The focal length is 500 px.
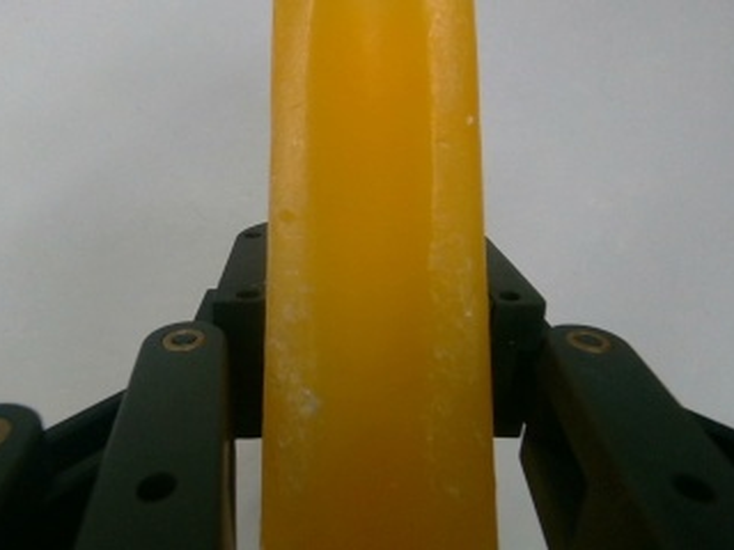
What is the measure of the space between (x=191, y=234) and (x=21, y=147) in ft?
0.243

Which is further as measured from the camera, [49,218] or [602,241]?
[602,241]

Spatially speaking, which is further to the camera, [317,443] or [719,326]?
[719,326]

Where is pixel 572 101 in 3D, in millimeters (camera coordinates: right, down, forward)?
(86, -73, 216)

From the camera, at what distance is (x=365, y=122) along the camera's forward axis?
0.076 meters

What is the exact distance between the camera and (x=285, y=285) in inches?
2.91

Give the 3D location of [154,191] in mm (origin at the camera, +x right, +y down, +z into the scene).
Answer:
(-80, -31, 181)

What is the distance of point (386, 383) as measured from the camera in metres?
0.071

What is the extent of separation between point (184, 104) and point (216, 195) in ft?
0.136

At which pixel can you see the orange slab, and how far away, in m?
(375,285), 0.073 m

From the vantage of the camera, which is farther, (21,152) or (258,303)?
(21,152)

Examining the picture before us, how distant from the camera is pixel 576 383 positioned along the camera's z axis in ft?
0.227

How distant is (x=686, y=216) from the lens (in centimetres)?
21.0

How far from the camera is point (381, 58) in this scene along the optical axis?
0.255 ft

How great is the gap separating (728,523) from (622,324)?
0.157 m

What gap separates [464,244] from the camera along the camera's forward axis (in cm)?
7.6

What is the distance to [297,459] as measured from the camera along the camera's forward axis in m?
0.069

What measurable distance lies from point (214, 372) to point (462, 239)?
41 millimetres
